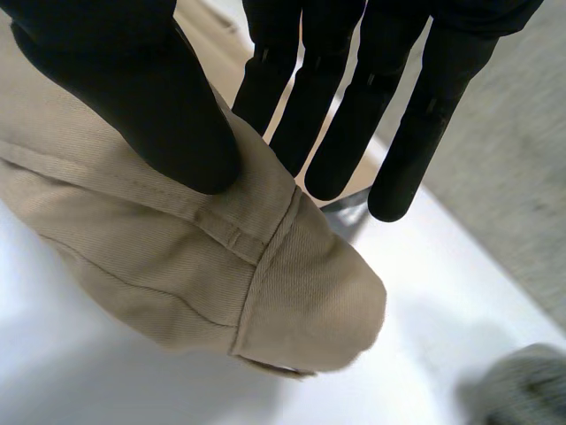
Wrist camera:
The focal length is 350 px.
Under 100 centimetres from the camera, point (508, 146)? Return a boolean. true
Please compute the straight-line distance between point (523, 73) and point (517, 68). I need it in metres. 0.011
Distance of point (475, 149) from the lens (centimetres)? 57.3
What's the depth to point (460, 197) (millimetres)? 600
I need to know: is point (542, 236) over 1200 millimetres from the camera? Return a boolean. false
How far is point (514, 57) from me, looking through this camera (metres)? 0.519
